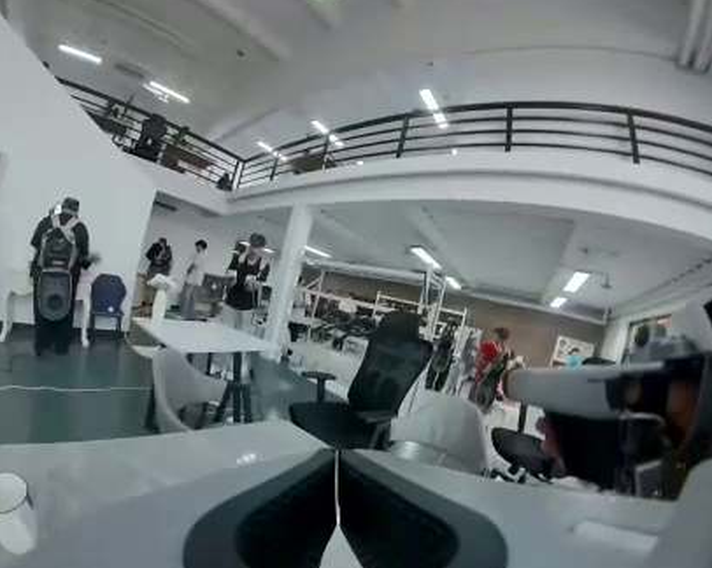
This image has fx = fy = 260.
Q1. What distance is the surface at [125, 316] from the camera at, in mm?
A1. The surface at [125, 316] sits about 2753 millimeters away.

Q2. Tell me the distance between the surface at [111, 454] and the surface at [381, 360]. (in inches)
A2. Best guess: 57.1 inches.

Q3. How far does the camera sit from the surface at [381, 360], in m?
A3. Roughly 1.621 meters.

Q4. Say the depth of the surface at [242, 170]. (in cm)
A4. 549.0 centimeters, roughly.

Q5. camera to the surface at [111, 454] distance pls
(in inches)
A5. The surface at [111, 454] sits about 13.2 inches away.

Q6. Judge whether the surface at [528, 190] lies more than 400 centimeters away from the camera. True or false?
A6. false

